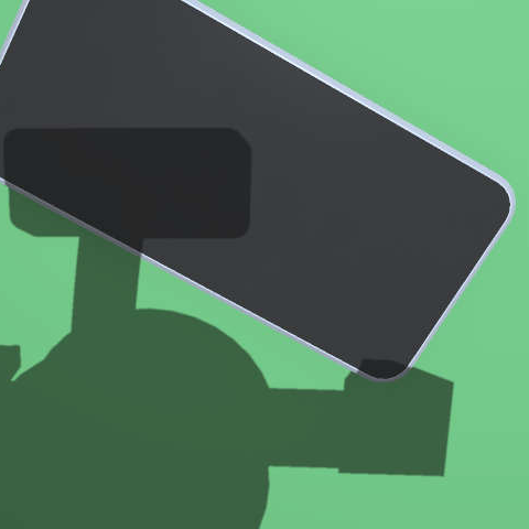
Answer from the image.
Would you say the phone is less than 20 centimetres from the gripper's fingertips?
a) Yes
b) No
a)
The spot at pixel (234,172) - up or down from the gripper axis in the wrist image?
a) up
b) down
a)
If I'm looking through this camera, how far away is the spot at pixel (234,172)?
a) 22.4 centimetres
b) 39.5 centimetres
a)
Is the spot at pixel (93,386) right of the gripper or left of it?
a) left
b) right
a)
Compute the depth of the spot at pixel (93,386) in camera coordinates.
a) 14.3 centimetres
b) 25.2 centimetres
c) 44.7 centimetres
b)
